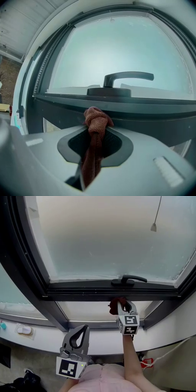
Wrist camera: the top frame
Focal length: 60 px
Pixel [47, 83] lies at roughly 0.29 m from the camera.
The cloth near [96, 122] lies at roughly 0.09 m from the camera.
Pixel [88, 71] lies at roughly 0.21 m from the camera.
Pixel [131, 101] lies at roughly 0.10 m from the camera.
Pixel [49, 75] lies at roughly 0.30 m from the camera.
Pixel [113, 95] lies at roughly 0.13 m from the camera.
